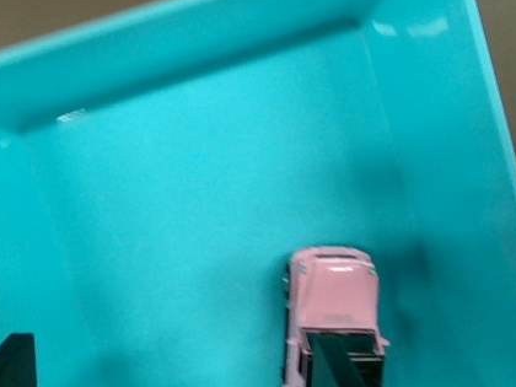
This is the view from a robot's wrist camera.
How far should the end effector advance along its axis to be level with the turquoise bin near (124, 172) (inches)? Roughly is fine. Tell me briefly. Something like 5 in.
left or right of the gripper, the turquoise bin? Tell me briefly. Left for the turquoise bin.
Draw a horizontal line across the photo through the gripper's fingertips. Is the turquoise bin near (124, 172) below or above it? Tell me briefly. In the photo, the turquoise bin near (124, 172) is above the gripper's fingertips.
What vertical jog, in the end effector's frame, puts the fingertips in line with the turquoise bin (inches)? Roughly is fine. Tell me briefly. 2 in up in the wrist view.
